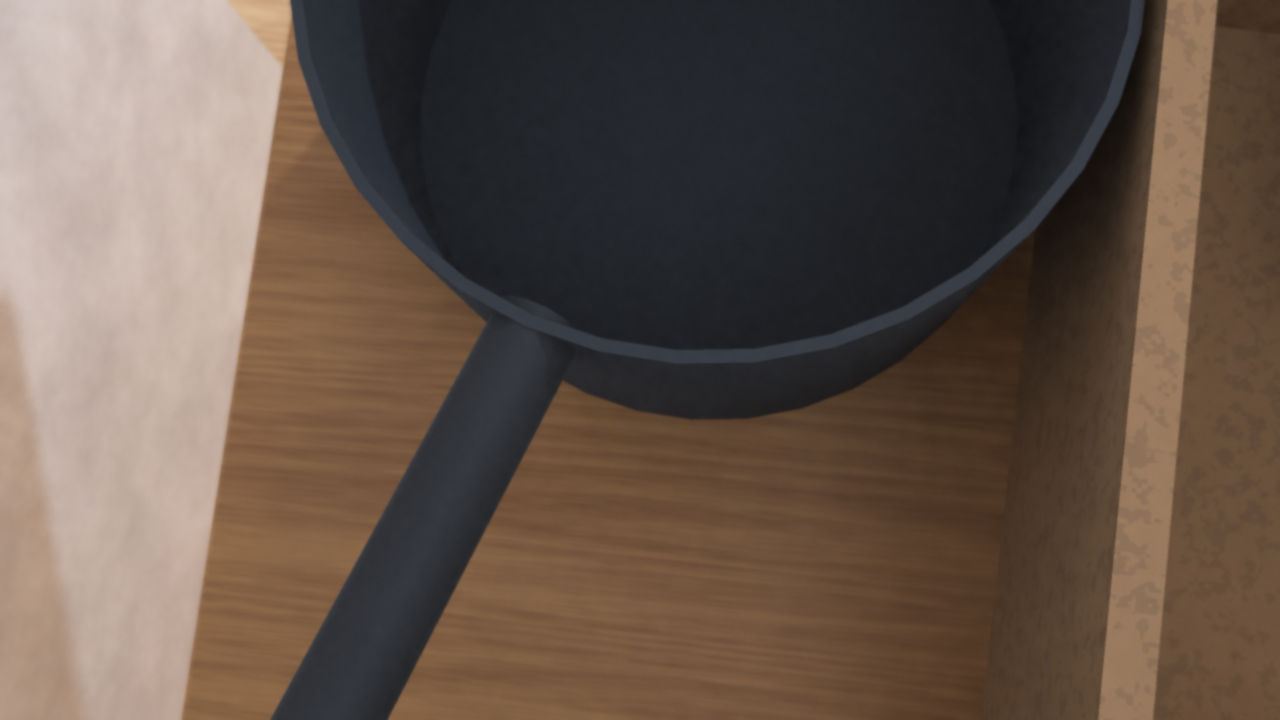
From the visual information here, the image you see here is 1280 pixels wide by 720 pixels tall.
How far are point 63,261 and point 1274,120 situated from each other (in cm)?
54.9

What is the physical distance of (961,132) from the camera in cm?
41.2

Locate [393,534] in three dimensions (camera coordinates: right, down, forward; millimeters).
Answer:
(-52, 37, 280)

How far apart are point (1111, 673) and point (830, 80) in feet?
0.705

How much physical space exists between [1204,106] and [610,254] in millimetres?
182

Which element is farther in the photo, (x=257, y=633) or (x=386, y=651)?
(x=257, y=633)

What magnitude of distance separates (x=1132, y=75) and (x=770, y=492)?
6.19 inches

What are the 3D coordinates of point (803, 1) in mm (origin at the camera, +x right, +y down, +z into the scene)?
(52, -114, 423)

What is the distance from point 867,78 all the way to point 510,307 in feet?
0.573

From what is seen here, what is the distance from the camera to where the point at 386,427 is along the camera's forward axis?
0.411m

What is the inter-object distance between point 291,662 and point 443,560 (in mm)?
144

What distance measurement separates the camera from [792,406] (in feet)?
1.288

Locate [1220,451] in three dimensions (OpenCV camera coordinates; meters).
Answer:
(0.171, 0.027, 0.390)

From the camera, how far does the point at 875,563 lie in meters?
0.394

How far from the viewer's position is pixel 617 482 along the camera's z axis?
0.403 meters

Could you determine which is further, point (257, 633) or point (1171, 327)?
point (257, 633)

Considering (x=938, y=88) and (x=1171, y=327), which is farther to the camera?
(x=938, y=88)

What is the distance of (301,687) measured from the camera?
27.0 cm

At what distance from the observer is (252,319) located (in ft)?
1.378

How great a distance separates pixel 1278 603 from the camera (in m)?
0.382

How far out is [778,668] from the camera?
1.281ft
